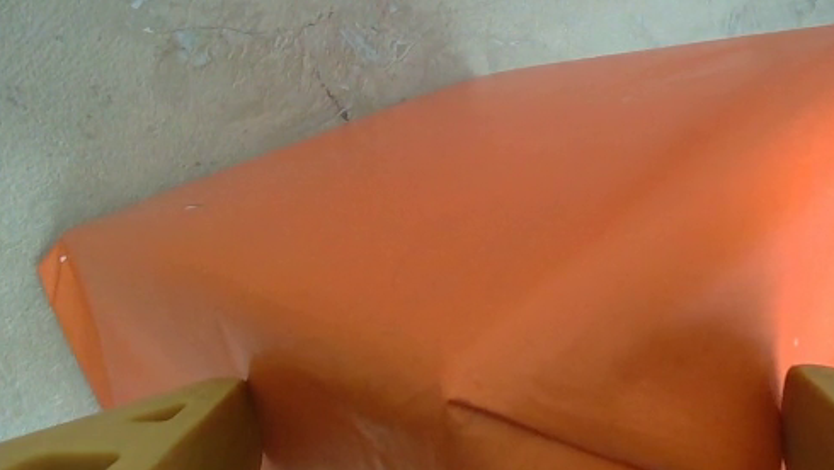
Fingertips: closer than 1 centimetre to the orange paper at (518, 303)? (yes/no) no
